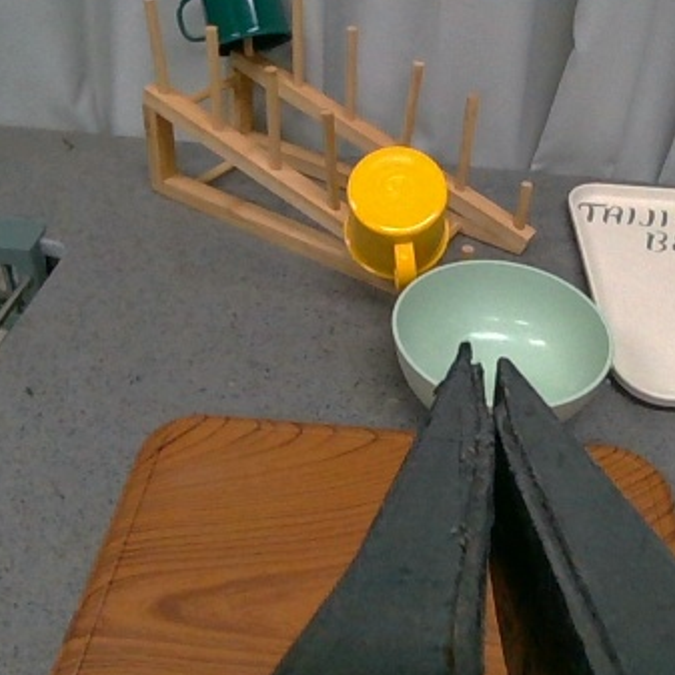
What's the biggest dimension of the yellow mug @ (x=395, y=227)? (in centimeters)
Roughly 9.3 centimeters.
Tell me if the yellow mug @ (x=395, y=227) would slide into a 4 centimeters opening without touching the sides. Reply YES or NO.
NO.
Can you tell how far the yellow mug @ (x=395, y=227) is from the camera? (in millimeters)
Roughly 520 millimeters.
